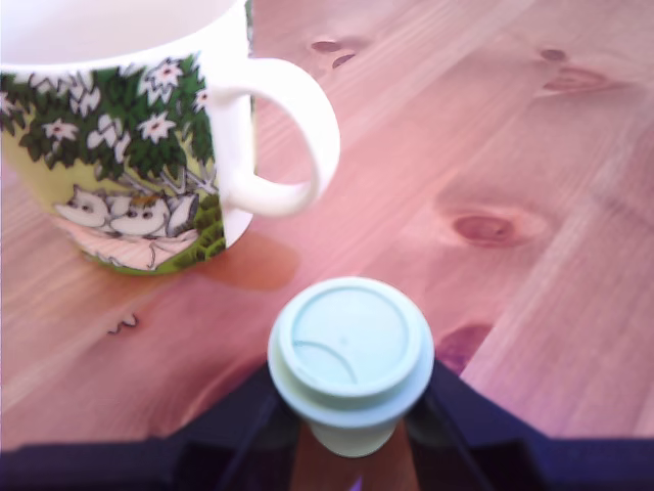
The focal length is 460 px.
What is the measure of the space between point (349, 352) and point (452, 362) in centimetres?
6.3

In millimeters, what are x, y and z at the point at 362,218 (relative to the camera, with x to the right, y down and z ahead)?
(13, -12, 180)

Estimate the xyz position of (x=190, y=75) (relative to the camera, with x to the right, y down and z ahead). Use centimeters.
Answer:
(-3.2, -4.1, 10.8)

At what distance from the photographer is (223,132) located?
0.127 meters

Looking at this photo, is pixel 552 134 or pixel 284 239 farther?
pixel 552 134

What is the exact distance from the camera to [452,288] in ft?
0.525

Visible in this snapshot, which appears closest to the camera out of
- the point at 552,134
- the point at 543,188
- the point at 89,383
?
the point at 89,383

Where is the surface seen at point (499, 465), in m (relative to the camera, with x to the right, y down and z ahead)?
(0.022, 0.029, 0.061)

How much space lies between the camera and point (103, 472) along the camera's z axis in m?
0.056

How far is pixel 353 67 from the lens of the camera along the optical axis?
0.823ft

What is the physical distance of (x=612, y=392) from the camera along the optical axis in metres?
0.138

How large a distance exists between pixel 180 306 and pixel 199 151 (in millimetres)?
54

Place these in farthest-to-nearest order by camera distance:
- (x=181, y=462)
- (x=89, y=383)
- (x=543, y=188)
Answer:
(x=543, y=188), (x=89, y=383), (x=181, y=462)

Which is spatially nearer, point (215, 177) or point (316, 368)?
point (316, 368)

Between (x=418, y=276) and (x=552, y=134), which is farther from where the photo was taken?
(x=552, y=134)

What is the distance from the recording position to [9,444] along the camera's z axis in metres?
0.123

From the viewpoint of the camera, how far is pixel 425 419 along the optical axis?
9.5 centimetres

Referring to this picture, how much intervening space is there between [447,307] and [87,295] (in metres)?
0.120

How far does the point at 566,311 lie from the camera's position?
15.6cm

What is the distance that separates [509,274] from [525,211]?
0.114 ft

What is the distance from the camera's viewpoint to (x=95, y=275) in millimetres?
159

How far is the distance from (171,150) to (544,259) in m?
0.133

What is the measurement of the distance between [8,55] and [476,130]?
0.183 meters
